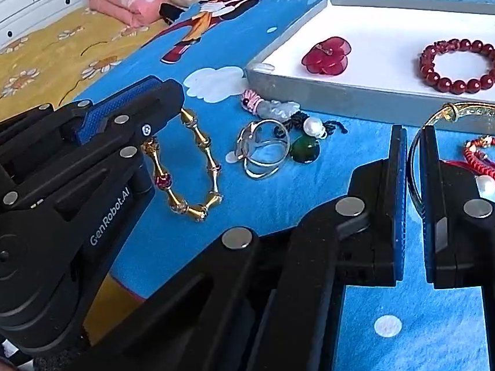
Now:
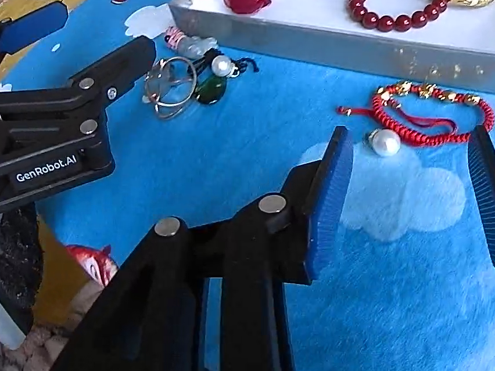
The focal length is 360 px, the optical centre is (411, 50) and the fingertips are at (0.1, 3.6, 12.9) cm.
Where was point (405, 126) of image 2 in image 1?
out of view
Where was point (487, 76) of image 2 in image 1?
out of view
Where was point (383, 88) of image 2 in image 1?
[469, 142]
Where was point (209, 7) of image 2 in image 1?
[290, 73]
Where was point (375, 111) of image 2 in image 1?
[469, 162]
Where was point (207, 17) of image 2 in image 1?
[288, 82]
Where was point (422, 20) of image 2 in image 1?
[489, 82]
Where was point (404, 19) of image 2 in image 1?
[474, 82]
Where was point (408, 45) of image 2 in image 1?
[482, 104]
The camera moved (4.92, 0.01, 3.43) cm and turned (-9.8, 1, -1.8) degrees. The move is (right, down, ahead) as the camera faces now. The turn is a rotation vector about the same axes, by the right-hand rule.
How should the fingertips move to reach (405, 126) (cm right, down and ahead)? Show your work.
In image 1: out of view, so can't triangulate
Depth ≈ 18.0 cm
Right of the camera = (x − centre x) × depth ÷ focal length = (405 − 411) × 18.0 ÷ 360 = -0.3 cm
Down from the camera = (y − centre y) × depth ÷ focal length = (126 − 50) × 18.0 ÷ 360 = 3.8 cm
From the fingertips = (right, down, depth) − fingertips = (-0.3, 3.8, 18.0) − (0.1, 3.6, 12.9) = (-0.4, 0.2, 5.1) cm
Would closing now pinch that exact spot? no
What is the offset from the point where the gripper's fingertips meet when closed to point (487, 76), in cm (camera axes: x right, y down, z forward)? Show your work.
In image 1: out of view, so can't triangulate
Depth ≈ 19.8 cm
Right of the camera = (x − centre x) × depth ÷ focal length = (487 − 411) × 19.8 ÷ 360 = 4.2 cm
Down from the camera = (y − centre y) × depth ÷ focal length = (76 − 50) × 19.8 ÷ 360 = 1.4 cm
From the fingertips = (right, down, depth) − fingertips = (4.2, 1.4, 19.8) − (0.1, 3.6, 12.9) = (4.1, -2.2, 6.9) cm
Would closing now pinch that exact spot? no
